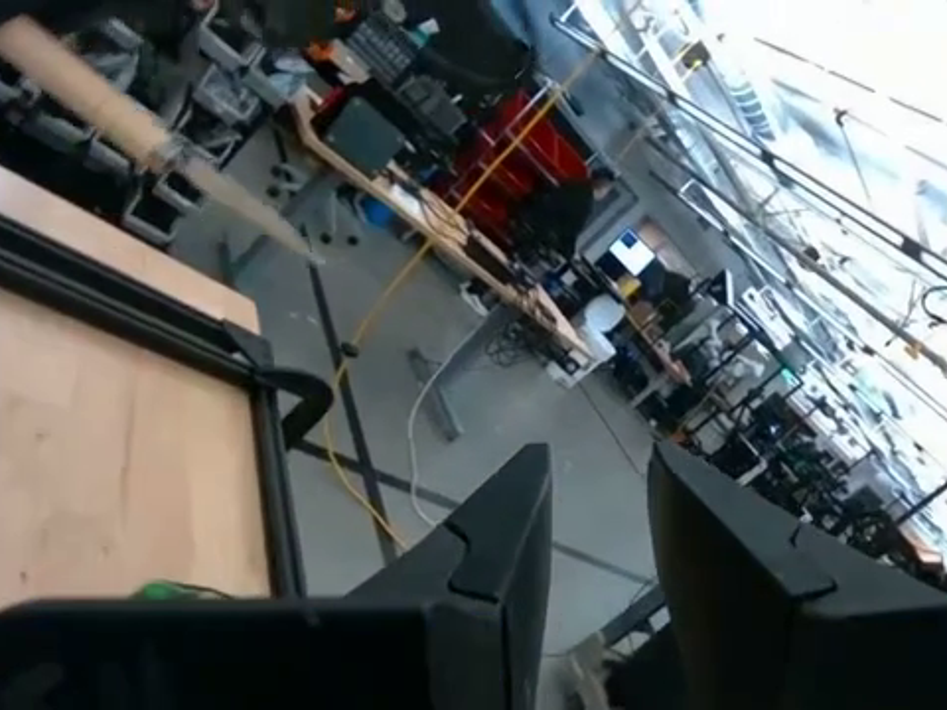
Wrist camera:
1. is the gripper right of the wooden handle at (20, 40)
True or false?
True
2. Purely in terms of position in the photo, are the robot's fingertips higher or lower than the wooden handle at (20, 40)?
Lower
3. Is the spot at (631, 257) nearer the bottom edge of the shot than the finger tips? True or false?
False
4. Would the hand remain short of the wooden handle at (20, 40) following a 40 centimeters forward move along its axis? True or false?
False
